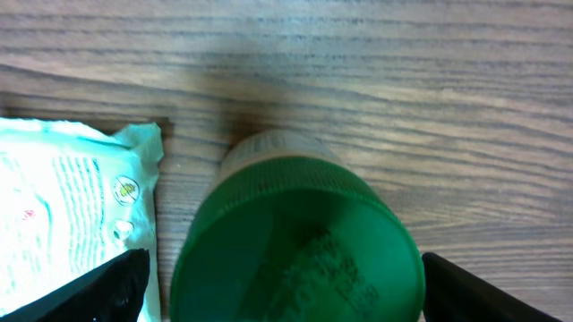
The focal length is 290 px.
Input: What's the vertical misalignment between the gripper heading and the green lid, seen in the wrist cam (m)?
Output: up 0.022
Input: Give the horizontal offset in the image from the fingertips to the green lid. (Unit: m)
Output: right 0.004
Input: At what distance from the camera does the green lid appear (m)? Number only.
Output: 0.069
